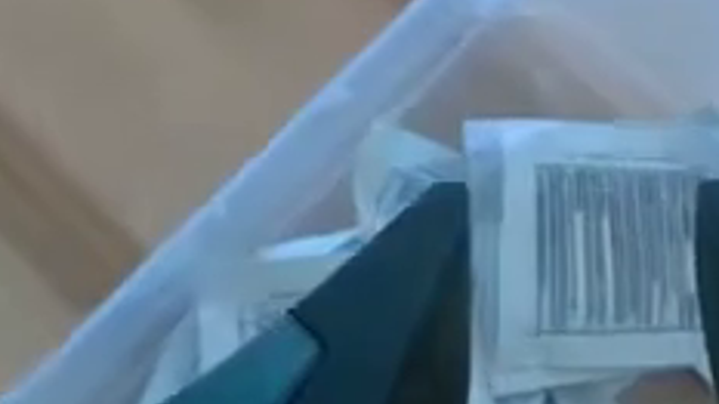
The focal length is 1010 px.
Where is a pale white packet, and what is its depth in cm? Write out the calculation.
Pixel: (581, 229)
Endpoints: (603, 124), (603, 368)
Apparent size = 368 - 124 = 244 px
Real size ≈ 5.2 cm
Depth = focal length * real size / apparent size = 1010 * 5.2 / 244 = 21.5 cm
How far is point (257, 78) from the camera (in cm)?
23.7
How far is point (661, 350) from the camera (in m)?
0.209
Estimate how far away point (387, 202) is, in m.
0.226
